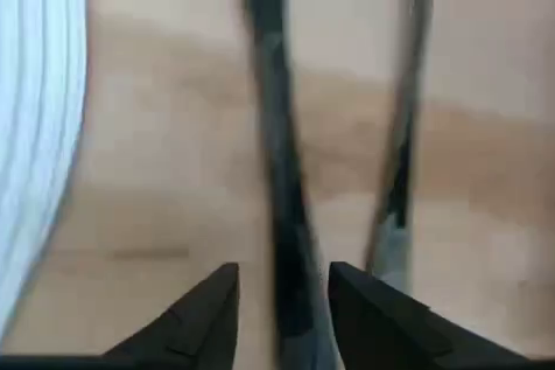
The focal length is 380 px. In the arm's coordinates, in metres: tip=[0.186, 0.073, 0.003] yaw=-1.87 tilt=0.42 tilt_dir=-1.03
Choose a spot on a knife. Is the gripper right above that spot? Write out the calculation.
Knife: at (282, 238)
Where the gripper would land: (264, 265)
Offset right in the picture ~ 0.007 m
Offset up in the picture ~ 0.008 m
Picture right, in the arm's axes = (cos(yaw), sin(yaw)) = (cos(-1.87), sin(-1.87)) = (-0.295, -0.956)
Picture up, in the arm's axes = (-sin(yaw), cos(yaw)) = (0.956, -0.295)
Move = offset right * picture right + offset up * picture up = 0.007 * (-0.295, -0.956) + 0.008 * (0.956, -0.295) = (0.006, -0.009) m
Target = tip + move = (0.186, 0.073) + (0.006, -0.009) = (0.192, 0.064) m
Distance to move = sqrt(0.006**2 + (-0.009)**2) = 0.011 m
Lined up (within 0.02 m)? 0.011 < 0.02, so yes
